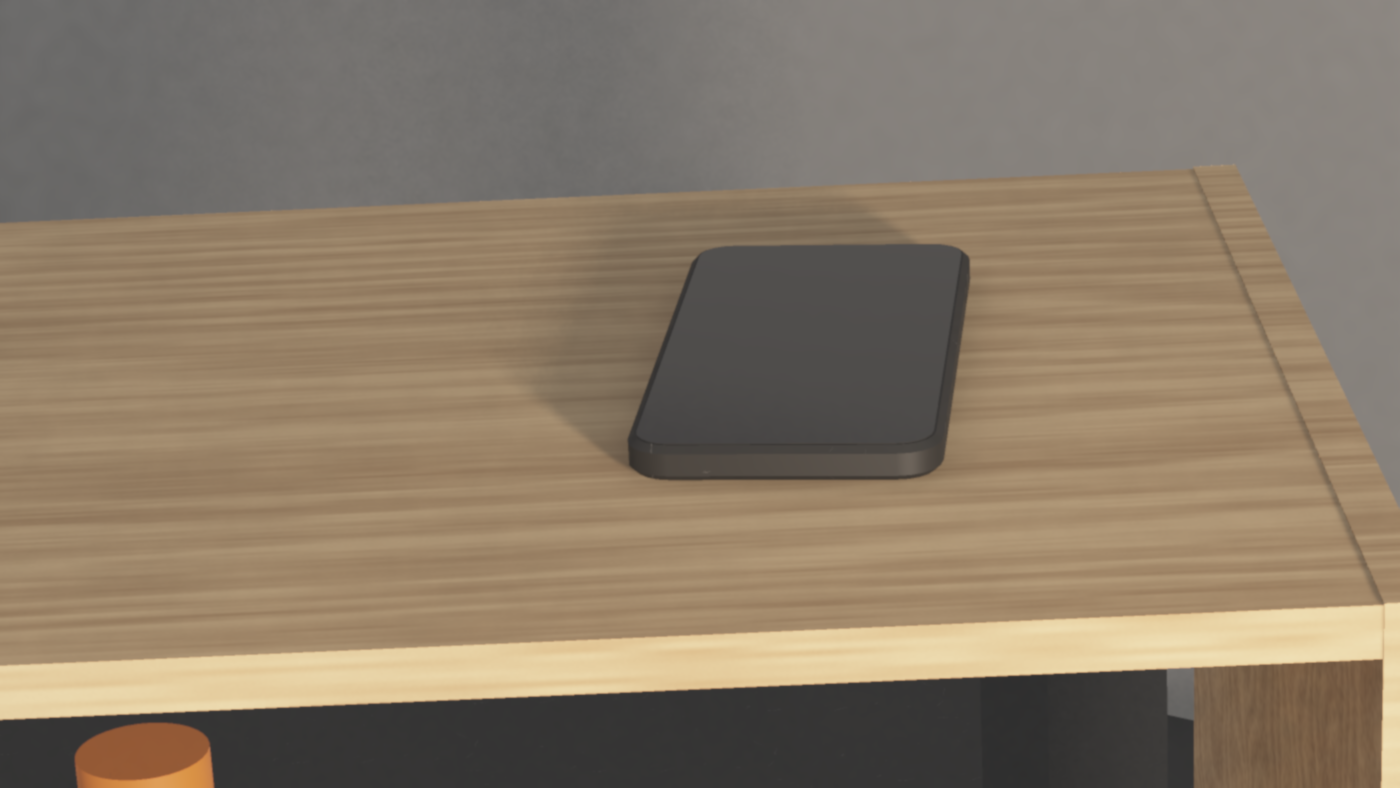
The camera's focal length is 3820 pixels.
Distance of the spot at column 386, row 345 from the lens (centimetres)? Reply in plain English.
Its depth is about 91 cm.
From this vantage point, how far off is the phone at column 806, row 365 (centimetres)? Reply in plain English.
The phone at column 806, row 365 sits about 86 cm away.
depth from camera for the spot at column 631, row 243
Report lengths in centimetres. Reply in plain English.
About 97 cm from the camera.
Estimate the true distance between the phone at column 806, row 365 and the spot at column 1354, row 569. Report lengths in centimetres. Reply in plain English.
Approximately 15 cm.
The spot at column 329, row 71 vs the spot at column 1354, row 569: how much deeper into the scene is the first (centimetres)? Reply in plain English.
The spot at column 329, row 71 is farther by 339 cm.
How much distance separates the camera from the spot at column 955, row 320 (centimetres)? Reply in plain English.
That's 88 cm.
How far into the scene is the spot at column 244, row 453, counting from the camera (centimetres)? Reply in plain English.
Somewhere near 84 cm.
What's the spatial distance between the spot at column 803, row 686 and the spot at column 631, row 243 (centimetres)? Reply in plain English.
About 295 cm, straight-line.
